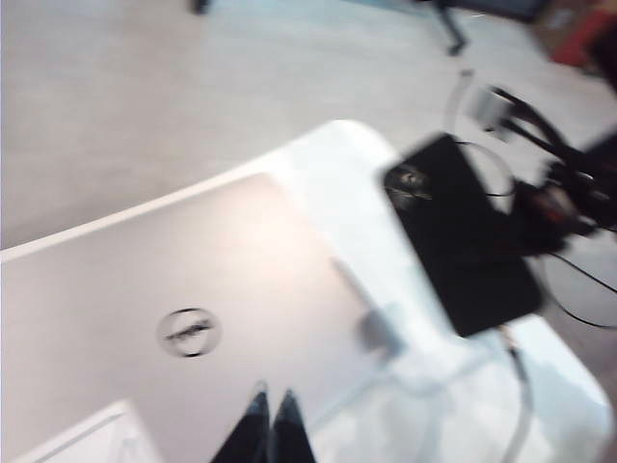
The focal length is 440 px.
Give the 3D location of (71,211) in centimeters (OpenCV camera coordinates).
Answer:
(-61.9, -5.3, 111.3)

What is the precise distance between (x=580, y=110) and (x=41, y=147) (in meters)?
2.60

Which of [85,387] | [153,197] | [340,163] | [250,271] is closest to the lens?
[85,387]

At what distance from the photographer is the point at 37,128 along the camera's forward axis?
120.4 cm

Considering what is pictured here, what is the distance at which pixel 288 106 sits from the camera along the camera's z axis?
161.9cm

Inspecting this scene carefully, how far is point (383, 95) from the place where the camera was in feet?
6.12

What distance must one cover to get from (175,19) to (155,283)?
160.3 centimetres

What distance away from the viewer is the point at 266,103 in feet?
5.19

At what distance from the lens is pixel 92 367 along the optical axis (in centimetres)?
31.0

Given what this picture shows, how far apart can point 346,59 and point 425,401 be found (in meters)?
1.77

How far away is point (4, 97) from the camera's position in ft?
4.00

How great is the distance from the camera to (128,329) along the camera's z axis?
33.2cm

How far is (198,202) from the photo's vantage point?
0.41 meters

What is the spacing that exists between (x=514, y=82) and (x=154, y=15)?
71.26 inches

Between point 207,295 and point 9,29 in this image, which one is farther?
point 9,29

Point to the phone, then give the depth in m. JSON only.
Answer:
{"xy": [463, 242], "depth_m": 0.347}

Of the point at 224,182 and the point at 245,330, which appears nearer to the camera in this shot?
the point at 245,330

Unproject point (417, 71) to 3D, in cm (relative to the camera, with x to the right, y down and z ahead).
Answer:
(47.7, -75.8, 207.0)
